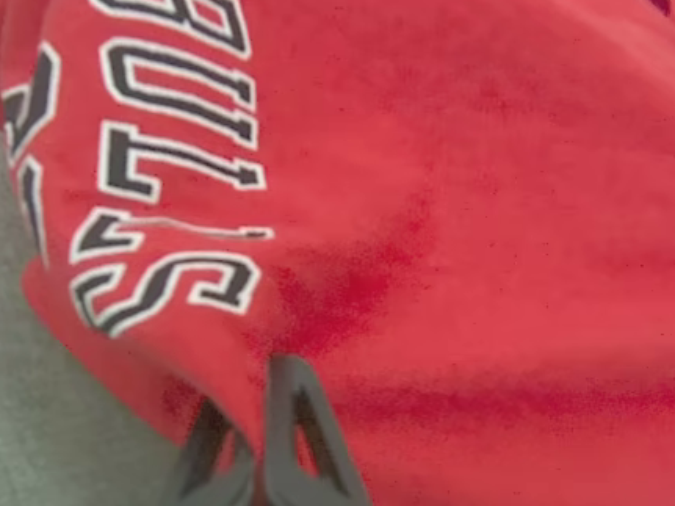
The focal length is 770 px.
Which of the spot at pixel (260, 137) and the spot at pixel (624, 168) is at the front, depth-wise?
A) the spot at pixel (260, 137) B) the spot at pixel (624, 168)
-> A
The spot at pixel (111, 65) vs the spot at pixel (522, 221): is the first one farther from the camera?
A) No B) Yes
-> A
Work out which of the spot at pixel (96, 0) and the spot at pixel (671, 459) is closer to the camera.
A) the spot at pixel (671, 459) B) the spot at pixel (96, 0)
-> B
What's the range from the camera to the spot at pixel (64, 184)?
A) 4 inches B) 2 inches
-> A
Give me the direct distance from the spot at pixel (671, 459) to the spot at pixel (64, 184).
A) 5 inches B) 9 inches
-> A
